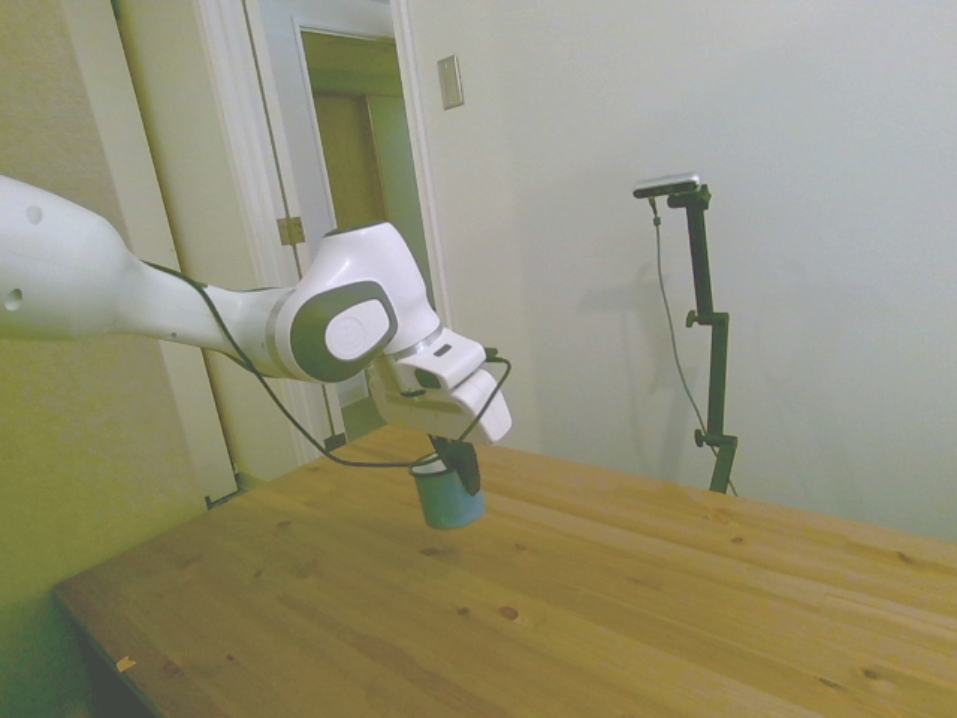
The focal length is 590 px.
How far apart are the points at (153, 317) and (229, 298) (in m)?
0.079
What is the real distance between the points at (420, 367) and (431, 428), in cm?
10.8
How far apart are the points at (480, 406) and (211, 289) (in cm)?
29.1
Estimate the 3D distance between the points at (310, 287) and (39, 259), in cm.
21.1
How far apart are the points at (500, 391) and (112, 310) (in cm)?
35.6
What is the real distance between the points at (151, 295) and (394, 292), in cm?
21.7
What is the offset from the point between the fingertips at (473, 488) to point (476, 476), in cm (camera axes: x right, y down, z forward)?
0.4, -1.7, -1.2
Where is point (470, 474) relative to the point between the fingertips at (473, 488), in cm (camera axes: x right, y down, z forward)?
-0.3, -2.1, -2.2
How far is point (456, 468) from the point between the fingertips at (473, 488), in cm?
4.2
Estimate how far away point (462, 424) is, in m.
0.638
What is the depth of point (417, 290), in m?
0.607
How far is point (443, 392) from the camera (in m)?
0.612
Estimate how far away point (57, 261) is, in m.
0.388
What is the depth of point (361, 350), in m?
0.552
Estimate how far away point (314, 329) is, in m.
0.526
